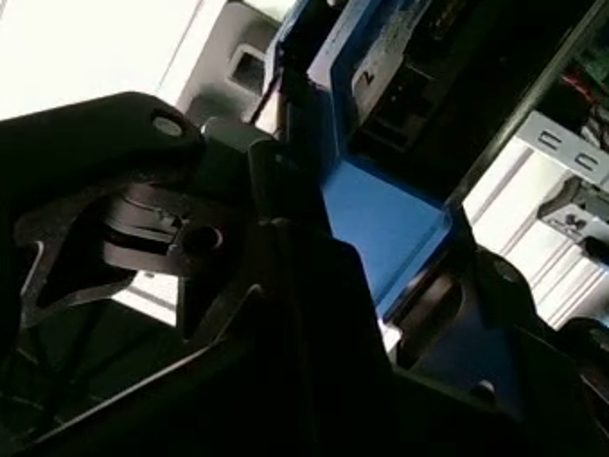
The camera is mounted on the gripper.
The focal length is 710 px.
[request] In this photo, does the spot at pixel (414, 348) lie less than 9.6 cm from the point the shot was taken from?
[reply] no
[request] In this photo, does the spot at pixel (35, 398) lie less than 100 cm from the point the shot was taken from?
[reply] no
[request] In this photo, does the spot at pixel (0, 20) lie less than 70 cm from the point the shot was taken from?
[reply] yes
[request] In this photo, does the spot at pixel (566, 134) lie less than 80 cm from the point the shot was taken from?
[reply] yes
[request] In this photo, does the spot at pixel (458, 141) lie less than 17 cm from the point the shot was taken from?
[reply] yes
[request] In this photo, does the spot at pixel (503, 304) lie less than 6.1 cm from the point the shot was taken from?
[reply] no
